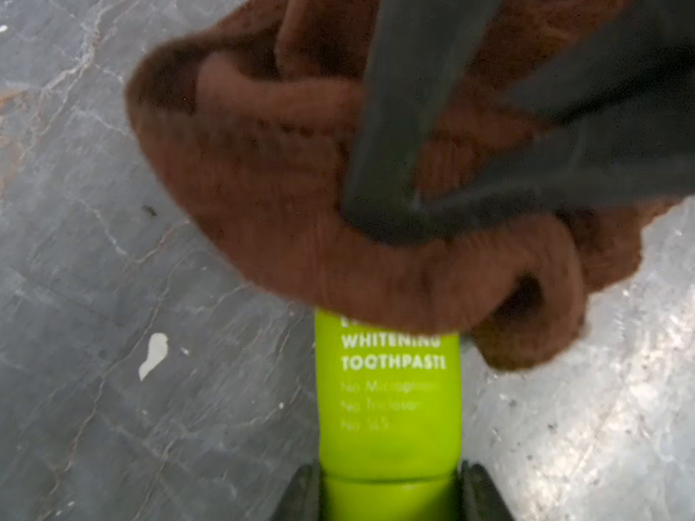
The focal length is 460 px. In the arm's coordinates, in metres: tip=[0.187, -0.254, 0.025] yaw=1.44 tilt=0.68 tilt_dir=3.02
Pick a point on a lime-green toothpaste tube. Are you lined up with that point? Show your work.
Lime-green toothpaste tube: at (387, 399)
Where the gripper would land if it went straight down: (389, 484)
Offset right in the picture ≈ 0.000 m
Offset up in the picture ≈ 0.017 m
Picture right, in the arm's axes = (cos(yaw), sin(yaw)) = (cos(1.44), sin(1.44)) = (0.130, 0.991)
Picture up, in the arm's axes = (-sin(yaw), cos(yaw)) = (-0.991, 0.130)
Move = offset right × picture right + offset up × picture up = 0.000 × (0.130, 0.991) + 0.017 × (-0.991, 0.130) = (-0.017, 0.002) m
Goal = tip + move = (0.187, -0.254) + (-0.017, 0.002) = (0.170, -0.252) m
Length of the move = √((-0.017)² + 0.002²) = 0.017 m
Lined up (within 0.02 m)? 0.017 < 0.02, so yes
